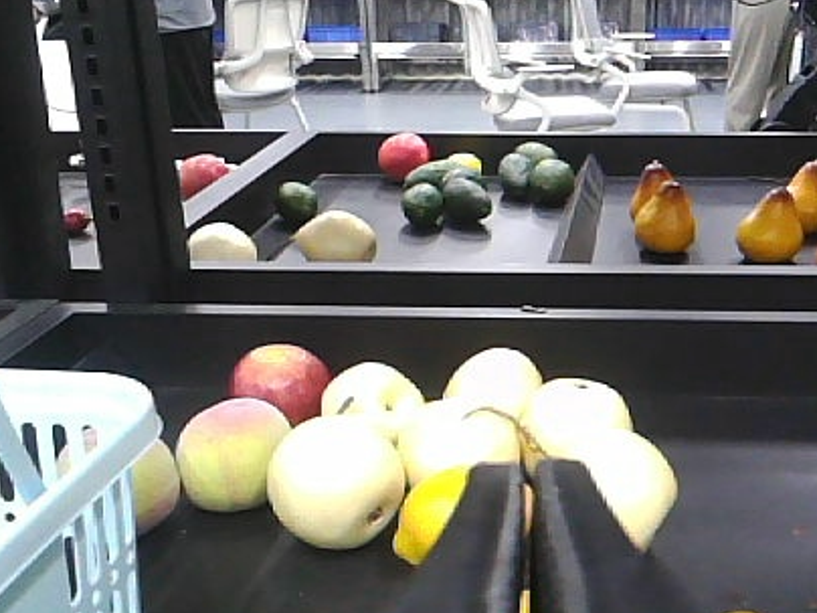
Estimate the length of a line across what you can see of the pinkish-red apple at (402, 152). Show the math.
Actual size ≈ 8.0 cm
Edge pixels: (380, 170), (421, 139)
Size in the image = √((421 − 380)² + (170 − 139)²) = 51 px
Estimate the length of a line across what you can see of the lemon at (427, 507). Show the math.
Actual size ≈ 5.7 cm
Edge pixels: (402, 558), (446, 470)
Size in the image = √((446 − 402)² + (558 − 470)²) = 98 px
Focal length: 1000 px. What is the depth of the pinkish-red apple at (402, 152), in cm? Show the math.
Depth = focal length × actual size / size in the image = 1000 × 8.0 / 51 = 156.9 cm
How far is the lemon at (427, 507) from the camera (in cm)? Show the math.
Depth = focal length × actual size / size in the image = 1000 × 5.7 / 98 = 58.2 cm
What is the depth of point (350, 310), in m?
0.863
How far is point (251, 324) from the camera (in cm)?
86.2
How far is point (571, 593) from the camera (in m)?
0.086
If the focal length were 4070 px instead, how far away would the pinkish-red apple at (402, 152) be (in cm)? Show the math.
Depth = focal length × actual size / size in the image = 4070 × 8.0 / 51 = 638.4 cm
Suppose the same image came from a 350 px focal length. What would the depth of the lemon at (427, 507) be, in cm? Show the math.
Depth = focal length × actual size / size in the image = 350 × 5.7 / 98 = 20.4 cm
